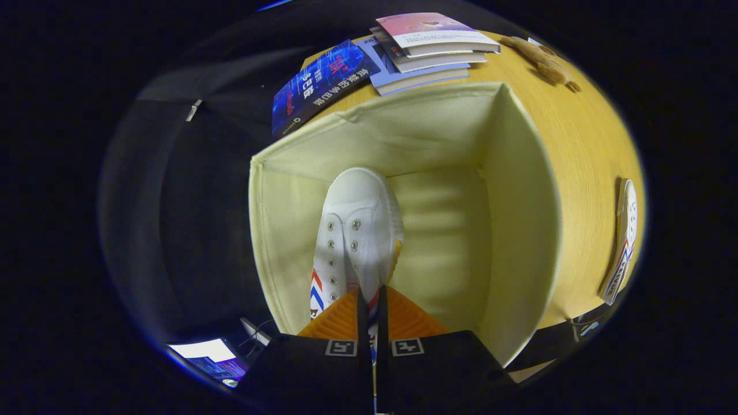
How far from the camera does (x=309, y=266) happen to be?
0.19 metres

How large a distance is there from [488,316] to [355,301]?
21.1 cm

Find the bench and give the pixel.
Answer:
(577,144)

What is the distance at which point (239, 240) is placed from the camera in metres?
0.60

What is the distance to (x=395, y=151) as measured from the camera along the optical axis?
0.542 ft

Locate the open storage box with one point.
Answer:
[521,242]

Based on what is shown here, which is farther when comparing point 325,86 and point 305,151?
point 325,86

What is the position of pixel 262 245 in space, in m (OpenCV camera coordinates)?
(-0.097, 0.030, 0.142)

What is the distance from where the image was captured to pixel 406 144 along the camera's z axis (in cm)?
15.1

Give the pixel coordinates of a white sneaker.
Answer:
[354,231]

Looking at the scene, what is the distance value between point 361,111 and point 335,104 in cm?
30.0

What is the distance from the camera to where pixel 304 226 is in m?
0.19

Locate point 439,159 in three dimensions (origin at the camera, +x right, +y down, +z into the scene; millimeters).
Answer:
(73, -72, 195)

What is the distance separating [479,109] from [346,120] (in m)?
0.09

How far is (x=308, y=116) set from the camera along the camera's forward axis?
32.9 cm

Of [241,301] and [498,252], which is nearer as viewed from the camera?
[498,252]

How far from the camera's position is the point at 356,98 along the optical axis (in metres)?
0.30

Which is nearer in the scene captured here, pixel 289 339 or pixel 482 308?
pixel 289 339

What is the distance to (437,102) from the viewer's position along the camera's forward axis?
0.290 feet

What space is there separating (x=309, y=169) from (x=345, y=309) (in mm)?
153
